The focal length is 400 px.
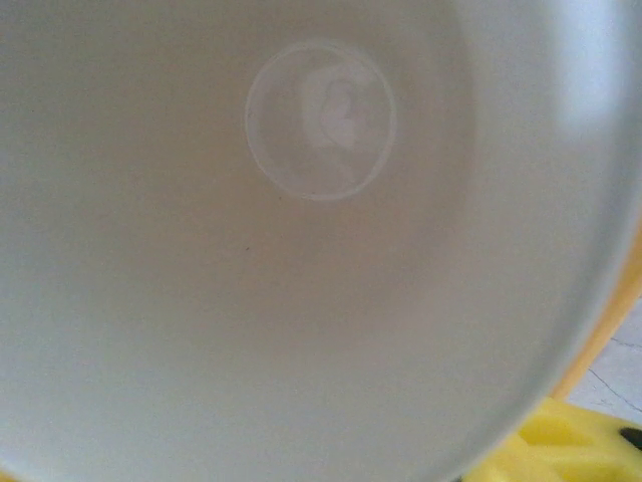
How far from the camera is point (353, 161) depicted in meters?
0.102

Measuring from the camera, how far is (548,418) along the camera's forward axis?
0.226 feet

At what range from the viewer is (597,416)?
0.220ft

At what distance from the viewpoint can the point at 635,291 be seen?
0.364 feet

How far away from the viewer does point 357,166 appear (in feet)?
0.334

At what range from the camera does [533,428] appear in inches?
2.78

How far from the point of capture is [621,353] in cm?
13.1

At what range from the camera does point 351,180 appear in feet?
0.338

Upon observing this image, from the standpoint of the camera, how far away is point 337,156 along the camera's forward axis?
10.2 cm
